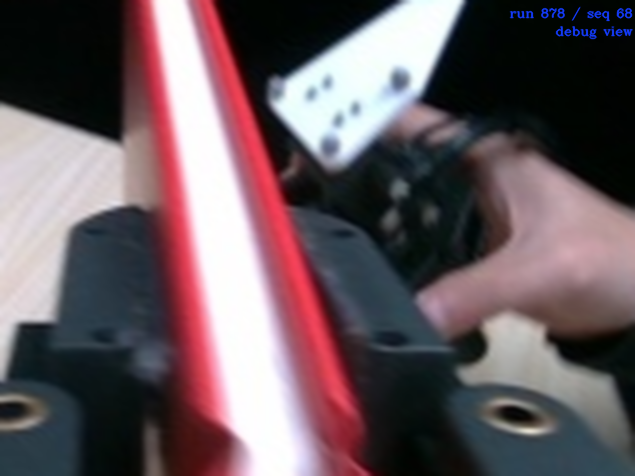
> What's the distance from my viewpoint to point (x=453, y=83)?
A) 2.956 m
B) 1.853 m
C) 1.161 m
C
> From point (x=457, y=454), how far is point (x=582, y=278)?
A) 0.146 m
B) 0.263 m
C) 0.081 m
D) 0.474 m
B
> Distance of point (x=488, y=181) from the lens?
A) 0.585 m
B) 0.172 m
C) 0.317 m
C
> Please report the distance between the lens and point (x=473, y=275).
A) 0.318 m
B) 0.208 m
A
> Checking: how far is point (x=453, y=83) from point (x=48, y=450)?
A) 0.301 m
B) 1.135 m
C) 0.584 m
B
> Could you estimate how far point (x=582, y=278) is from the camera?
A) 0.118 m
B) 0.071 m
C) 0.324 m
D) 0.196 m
C
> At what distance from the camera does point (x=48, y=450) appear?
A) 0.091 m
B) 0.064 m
B
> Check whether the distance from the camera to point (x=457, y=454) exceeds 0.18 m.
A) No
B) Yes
A
